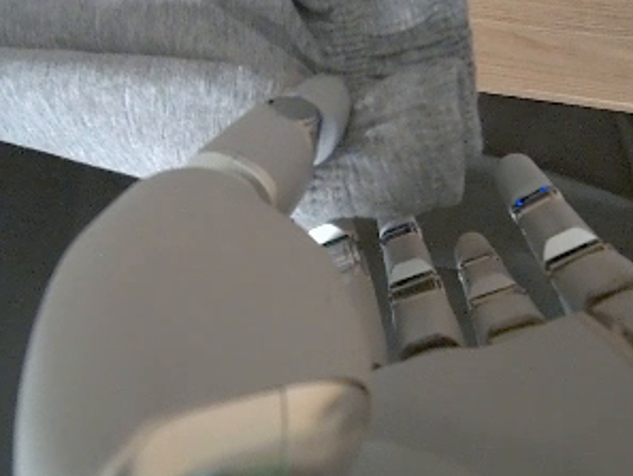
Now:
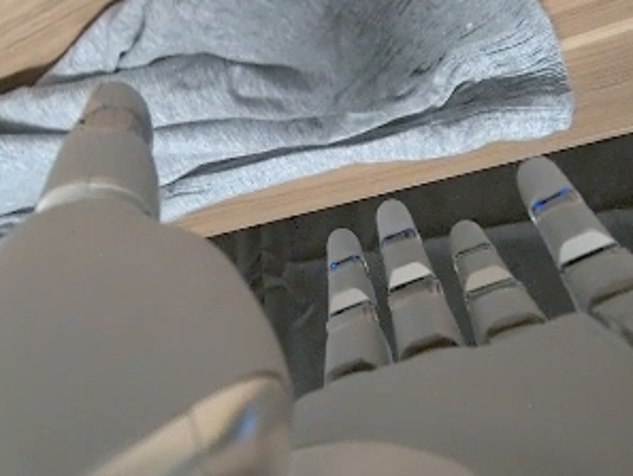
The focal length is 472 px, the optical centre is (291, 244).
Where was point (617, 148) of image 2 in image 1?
[561, 113]
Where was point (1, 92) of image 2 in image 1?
out of view
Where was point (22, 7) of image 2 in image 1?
out of view
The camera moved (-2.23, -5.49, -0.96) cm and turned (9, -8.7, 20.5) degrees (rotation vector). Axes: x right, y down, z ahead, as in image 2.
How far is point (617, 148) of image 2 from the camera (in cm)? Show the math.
In image 1: (561, 113)
Lens distortion: small, but non-square pixels can throw off triangulation
Depth by eye: about 40.5 cm
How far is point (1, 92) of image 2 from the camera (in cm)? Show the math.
In image 1: out of view, so can't triangulate
Depth by eye: about 24.1 cm
